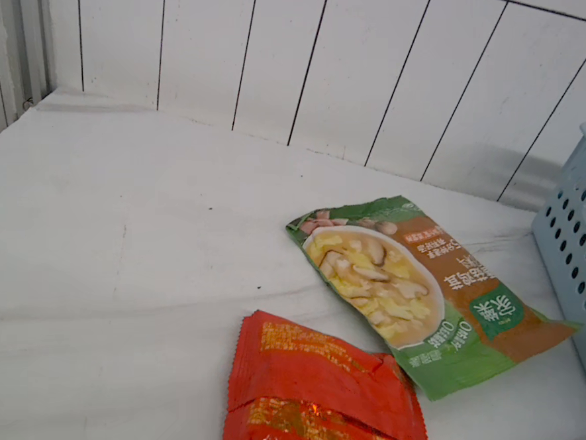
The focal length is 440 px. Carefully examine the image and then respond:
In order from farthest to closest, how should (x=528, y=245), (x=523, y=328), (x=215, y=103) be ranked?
(x=215, y=103) → (x=528, y=245) → (x=523, y=328)

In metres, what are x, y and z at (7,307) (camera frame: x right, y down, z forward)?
(-0.145, 0.040, 0.202)

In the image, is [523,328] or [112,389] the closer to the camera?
[112,389]

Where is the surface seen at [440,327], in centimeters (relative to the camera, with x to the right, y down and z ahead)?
(8.1, 5.8, 26.5)

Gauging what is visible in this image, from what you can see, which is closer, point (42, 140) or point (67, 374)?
point (67, 374)

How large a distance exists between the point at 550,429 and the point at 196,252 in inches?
8.34

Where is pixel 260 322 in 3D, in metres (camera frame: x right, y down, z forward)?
(-0.017, 0.049, 0.222)

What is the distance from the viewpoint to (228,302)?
0.249 metres

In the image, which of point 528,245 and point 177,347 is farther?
point 528,245

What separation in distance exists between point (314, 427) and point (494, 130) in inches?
14.04

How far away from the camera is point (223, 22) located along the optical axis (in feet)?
1.345

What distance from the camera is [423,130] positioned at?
0.453 m

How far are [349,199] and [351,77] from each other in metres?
0.113

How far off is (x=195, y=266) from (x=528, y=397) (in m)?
0.197

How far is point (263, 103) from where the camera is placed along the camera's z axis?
43.9cm

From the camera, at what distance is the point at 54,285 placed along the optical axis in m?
0.222

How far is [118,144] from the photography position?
1.172ft

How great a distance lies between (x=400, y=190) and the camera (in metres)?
0.420

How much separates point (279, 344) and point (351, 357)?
1.37 inches

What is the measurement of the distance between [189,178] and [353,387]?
0.670ft

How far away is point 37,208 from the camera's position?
268mm

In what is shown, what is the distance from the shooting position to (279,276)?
27.9cm

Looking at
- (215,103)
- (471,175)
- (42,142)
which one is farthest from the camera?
(471,175)
